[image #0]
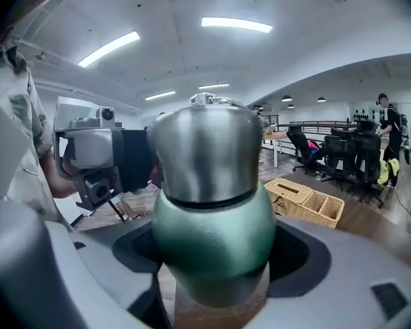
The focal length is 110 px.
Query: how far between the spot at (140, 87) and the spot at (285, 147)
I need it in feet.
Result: Around 23ft, point to point.
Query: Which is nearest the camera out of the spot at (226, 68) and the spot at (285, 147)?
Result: The spot at (285, 147) is closer.
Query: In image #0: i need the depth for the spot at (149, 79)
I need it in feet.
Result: The camera is 13ft from the spot at (149, 79).
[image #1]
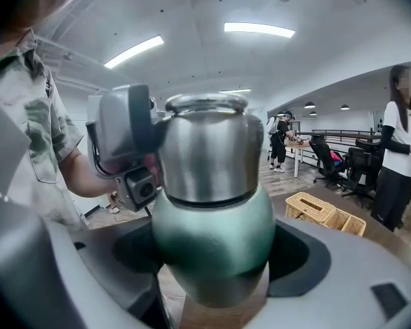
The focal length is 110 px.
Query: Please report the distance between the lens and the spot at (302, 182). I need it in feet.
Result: I'd say 7ft.
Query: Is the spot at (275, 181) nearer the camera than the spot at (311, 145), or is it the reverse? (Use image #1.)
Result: The spot at (311, 145) is closer to the camera.
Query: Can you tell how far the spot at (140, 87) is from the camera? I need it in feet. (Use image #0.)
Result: 14ft or so.
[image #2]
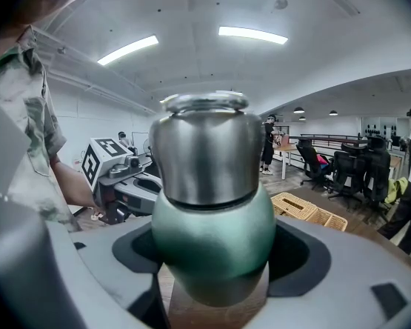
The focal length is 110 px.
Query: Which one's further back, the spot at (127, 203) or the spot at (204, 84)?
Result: The more distant is the spot at (204, 84).
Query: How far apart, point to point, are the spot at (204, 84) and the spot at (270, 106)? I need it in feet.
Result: 11ft
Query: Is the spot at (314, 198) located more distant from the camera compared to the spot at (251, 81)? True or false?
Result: false
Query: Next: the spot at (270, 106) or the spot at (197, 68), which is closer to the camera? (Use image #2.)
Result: It's the spot at (197, 68).
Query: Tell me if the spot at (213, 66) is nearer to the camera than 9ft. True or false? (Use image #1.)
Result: false
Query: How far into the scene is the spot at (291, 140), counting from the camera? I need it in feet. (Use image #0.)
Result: I'd estimate 6ft.
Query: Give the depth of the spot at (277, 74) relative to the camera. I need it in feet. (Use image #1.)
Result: Roughly 11ft from the viewpoint.
